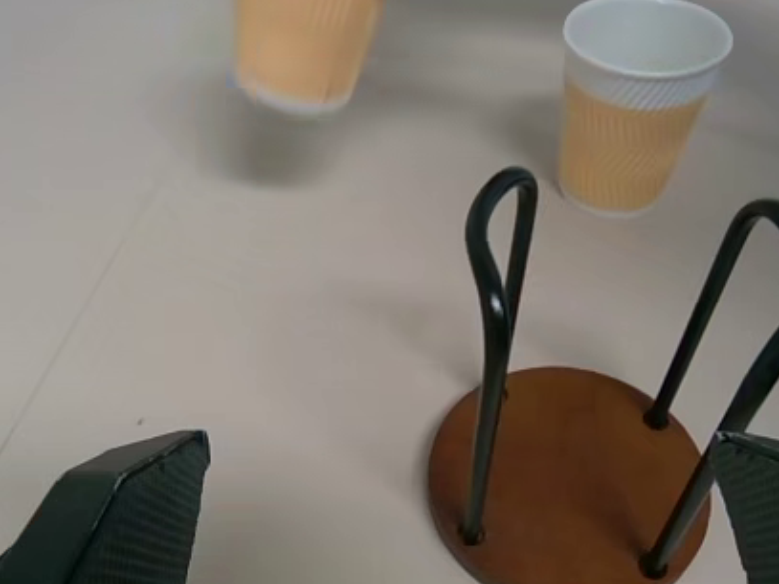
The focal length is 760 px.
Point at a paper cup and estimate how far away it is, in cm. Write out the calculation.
Position in the image: (644, 54)
Opposite edges: (566, 102), (701, 107)
Size in pixels = √((701 − 566)² + (107 − 102)²) = 135 px
Physical size ≈ 5.9 cm
Depth = focal length × physical size ÷ size in pixels = 760 × 5.9 ÷ 135 = 33.2 cm
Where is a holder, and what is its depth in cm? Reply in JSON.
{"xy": [559, 466], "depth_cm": 28.4}
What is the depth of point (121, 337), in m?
0.344
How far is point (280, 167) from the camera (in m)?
0.409
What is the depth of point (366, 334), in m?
0.337
